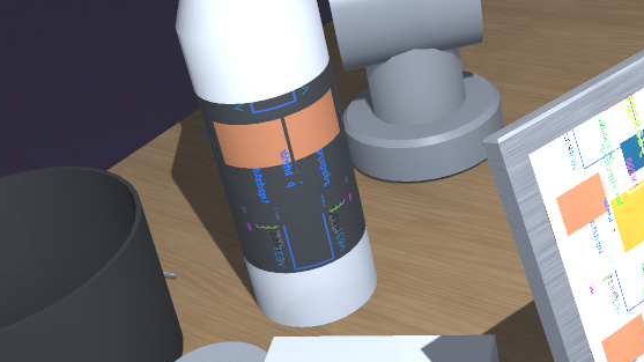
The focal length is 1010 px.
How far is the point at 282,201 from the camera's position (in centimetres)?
55.1

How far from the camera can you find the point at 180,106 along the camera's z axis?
2.786m

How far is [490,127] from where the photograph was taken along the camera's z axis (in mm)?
705

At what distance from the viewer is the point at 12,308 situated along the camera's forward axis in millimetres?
666

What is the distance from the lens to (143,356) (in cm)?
55.0

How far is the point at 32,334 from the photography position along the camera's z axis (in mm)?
495

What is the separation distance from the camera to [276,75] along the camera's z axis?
0.515 metres

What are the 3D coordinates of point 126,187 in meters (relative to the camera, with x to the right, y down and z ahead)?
(-0.114, 0.004, 0.590)

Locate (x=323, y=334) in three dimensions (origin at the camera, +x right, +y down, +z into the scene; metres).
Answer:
(0.001, 0.089, 0.587)

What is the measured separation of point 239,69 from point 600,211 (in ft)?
0.784

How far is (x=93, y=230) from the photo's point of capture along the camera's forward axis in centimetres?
64.4

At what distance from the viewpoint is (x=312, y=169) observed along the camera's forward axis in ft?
1.793

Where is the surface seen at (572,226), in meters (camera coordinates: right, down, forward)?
(0.079, 0.014, 0.317)
